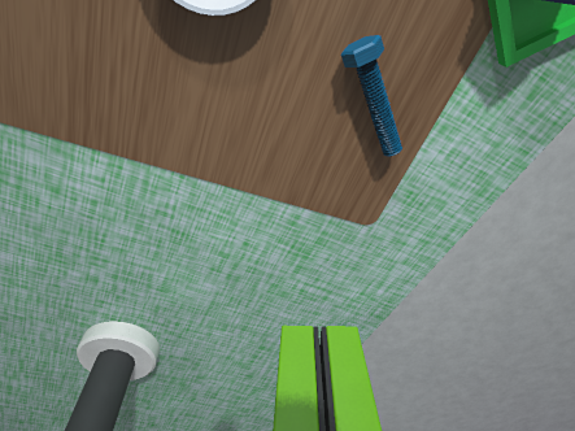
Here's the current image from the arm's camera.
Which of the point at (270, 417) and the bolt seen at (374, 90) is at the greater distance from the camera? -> The point at (270, 417)
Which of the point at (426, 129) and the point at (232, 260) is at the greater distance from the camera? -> The point at (232, 260)
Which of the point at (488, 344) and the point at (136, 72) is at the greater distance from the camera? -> The point at (488, 344)
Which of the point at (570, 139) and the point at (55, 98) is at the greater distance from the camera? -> The point at (570, 139)
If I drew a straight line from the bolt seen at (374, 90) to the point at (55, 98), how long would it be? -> 9.3 inches
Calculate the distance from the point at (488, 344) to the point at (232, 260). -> 75.1 inches
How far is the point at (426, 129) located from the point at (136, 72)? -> 9.0 inches
